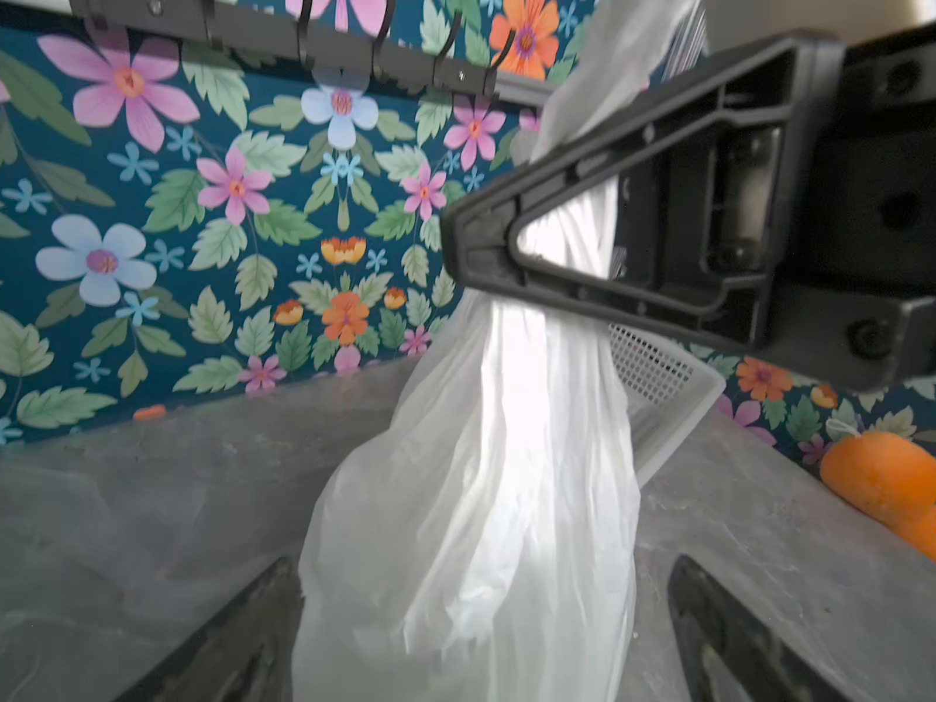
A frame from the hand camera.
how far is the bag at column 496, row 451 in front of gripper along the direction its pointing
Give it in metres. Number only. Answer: 0.019
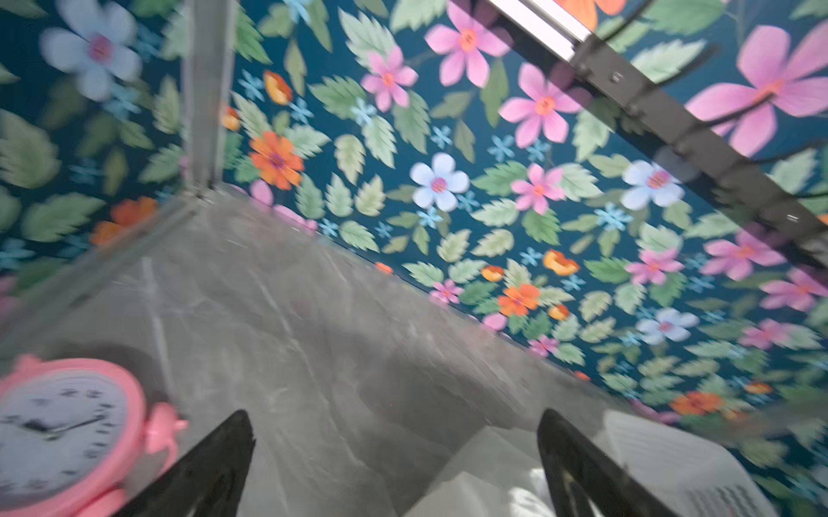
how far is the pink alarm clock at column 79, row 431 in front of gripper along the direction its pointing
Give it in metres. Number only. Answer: 0.077
